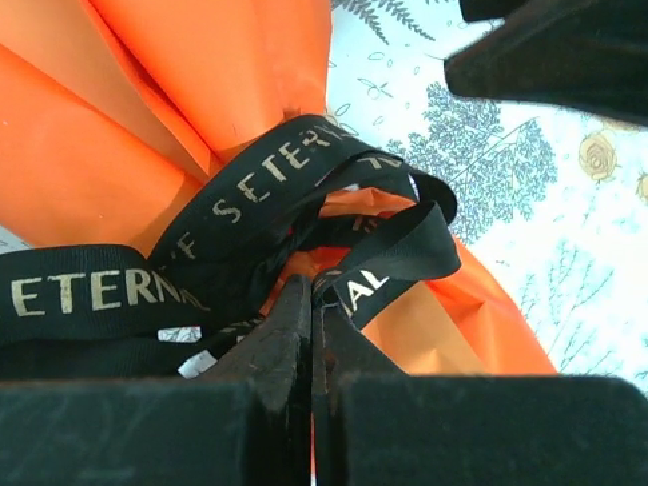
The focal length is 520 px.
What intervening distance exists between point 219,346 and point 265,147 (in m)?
0.07

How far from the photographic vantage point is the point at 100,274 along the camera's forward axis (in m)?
0.14

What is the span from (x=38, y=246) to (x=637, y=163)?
324mm

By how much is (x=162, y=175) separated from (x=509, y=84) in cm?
11.1

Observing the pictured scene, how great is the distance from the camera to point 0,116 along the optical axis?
0.16 m

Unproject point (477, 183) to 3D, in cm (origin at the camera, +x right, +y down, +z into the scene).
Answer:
(8.3, -3.2, 28.4)

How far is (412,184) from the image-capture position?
200 millimetres

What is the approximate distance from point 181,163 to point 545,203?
210 millimetres

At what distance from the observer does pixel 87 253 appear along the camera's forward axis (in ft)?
0.45

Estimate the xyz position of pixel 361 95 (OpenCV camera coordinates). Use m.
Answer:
(0.019, -0.077, 0.271)

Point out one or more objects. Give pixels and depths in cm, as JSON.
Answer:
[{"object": "orange paper", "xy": [86, 76], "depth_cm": 16.6}, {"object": "ribbon", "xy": [86, 297], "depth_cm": 13.2}]

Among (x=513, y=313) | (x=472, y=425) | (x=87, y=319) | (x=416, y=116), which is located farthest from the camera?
(x=416, y=116)

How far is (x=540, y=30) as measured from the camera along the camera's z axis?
119mm

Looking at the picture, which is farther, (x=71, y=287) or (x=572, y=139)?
(x=572, y=139)

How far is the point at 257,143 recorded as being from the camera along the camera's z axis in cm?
17.7

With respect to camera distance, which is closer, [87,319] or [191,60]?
[87,319]

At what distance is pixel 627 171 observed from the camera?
314mm

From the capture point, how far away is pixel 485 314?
21.2 centimetres
